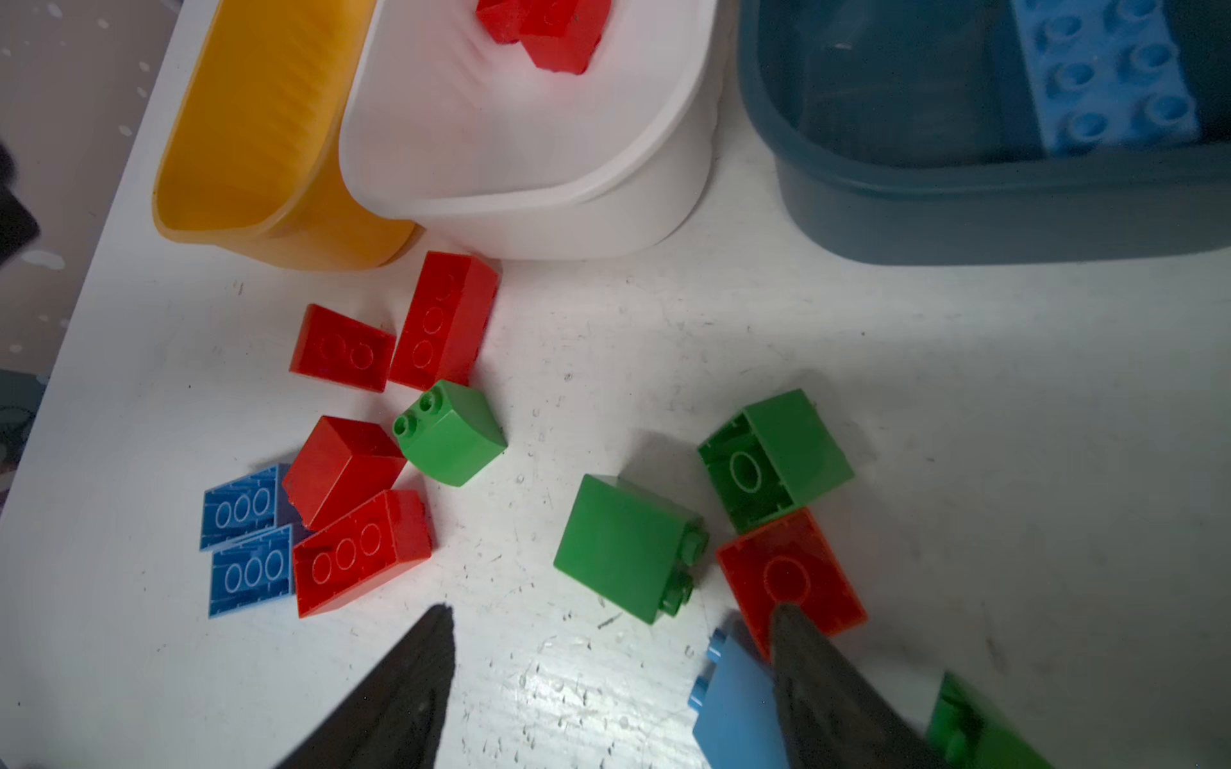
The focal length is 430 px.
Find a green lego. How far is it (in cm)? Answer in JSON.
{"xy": [776, 460], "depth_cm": 12.9}
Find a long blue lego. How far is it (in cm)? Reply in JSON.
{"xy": [737, 730], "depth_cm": 12.5}
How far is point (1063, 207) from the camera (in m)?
0.095
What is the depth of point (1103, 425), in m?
0.126
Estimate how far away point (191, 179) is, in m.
0.267
